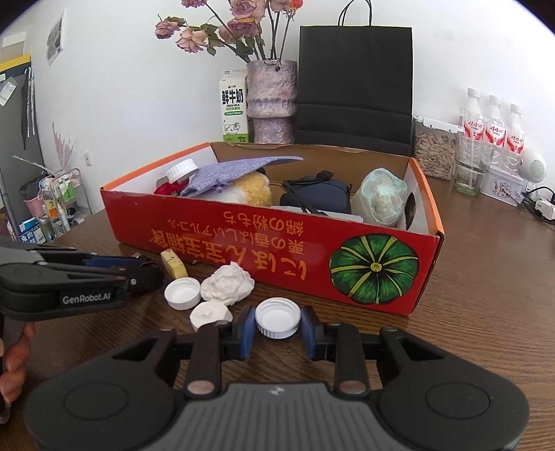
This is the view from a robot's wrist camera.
In this image, the depth of the spot at (304,108) is roughly 51 cm.
The spot at (134,148) appears at a camera distance of 96 cm.
Measured from the camera, the spot at (399,299) is 17 cm away.
Along the camera's viewing axis, the spot at (389,110) is 43 cm out.
In camera coordinates, the spot at (375,76) has a depth of 41 cm.
Depth-wise, of the spot at (264,265) and the spot at (141,170), the nearer is the spot at (264,265).
Taking depth into account, the spot at (399,299) and the spot at (375,76) are 47 cm apart.
